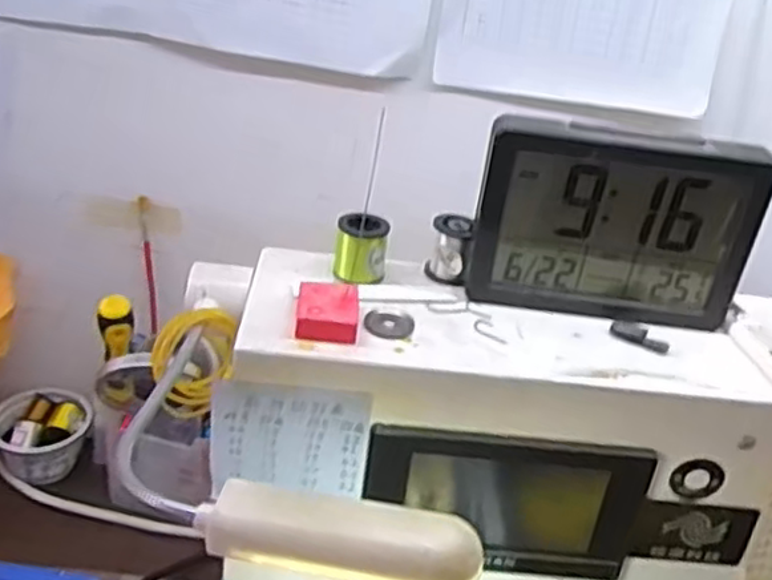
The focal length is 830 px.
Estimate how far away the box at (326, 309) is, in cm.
39.9
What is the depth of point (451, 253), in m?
0.435
